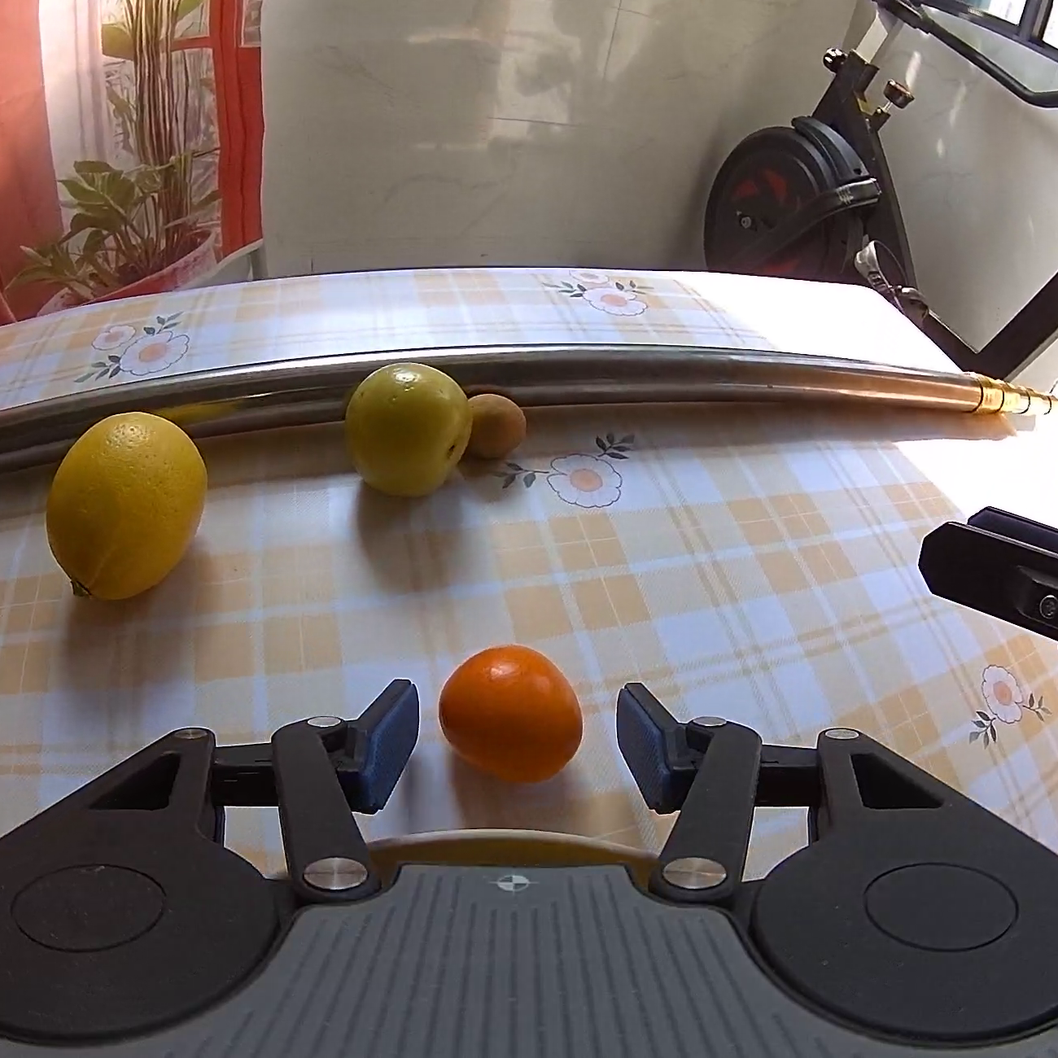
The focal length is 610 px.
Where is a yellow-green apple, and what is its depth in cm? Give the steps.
Position in the image: (408, 439)
Edges: (384, 493), (427, 365)
Span in pixels = √((427 − 384)² + (493 − 365)²) = 135 px
True span ≈ 4.8 cm
Depth = focal length × true span / span in pixels = 610 × 4.8 / 135 = 21.7 cm
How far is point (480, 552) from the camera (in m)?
0.217
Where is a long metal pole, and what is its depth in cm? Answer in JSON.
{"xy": [608, 370], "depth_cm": 26.1}
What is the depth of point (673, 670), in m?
0.199
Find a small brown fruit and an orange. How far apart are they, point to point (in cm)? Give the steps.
Small brown fruit: pixel (496, 426), depth ≈ 23.2 cm
Orange: pixel (510, 713), depth ≈ 15.1 cm
Difference across the image ≈ 8.9 cm
Depth difference = 23.2 − 15.1 = 8.1 cm
Straight-line distance = √(difference across the image² + depth difference²) = √(8.9² + 8.1²) = 12.0 cm
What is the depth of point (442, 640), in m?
0.193
